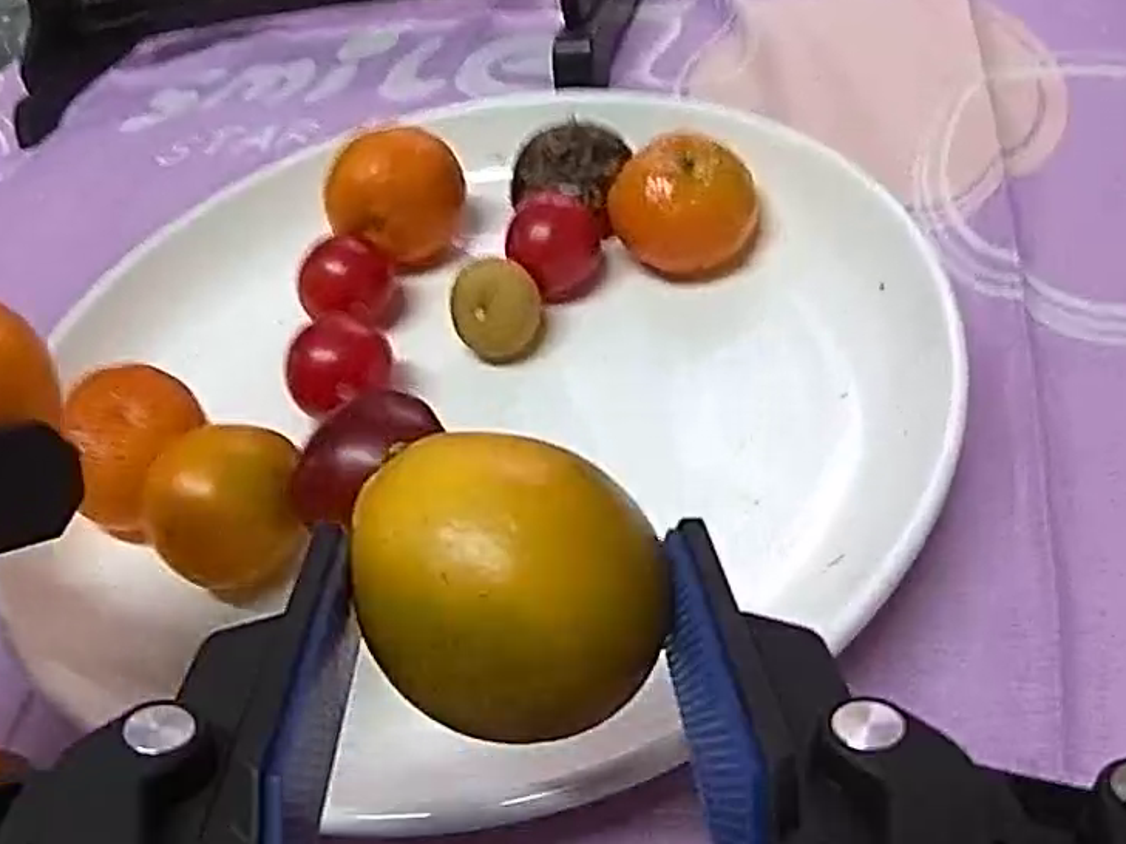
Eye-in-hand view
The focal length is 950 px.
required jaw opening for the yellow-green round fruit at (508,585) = 3.6 centimeters
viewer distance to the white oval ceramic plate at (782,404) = 22.8 centimeters
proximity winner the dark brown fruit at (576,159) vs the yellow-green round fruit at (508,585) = the yellow-green round fruit
